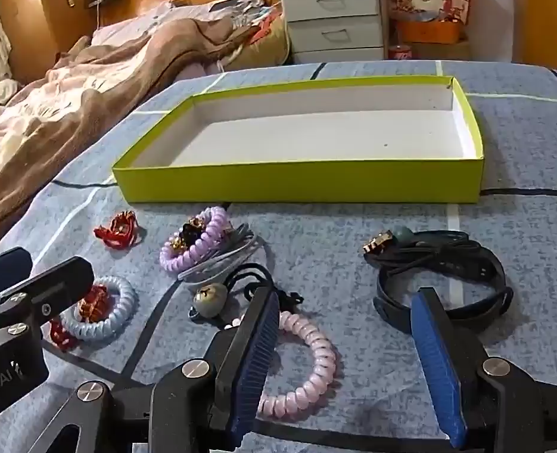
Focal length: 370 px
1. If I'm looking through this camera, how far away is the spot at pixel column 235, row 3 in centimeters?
147.6 centimetres
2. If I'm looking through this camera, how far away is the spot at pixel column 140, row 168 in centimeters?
26.3 centimetres
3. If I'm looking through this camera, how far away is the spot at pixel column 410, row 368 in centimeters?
14.2 centimetres
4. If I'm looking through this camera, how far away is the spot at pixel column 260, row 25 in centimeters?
133.1 centimetres
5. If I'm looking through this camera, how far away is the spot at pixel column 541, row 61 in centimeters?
92.4 centimetres
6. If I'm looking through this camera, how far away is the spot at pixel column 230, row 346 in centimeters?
9.1 centimetres
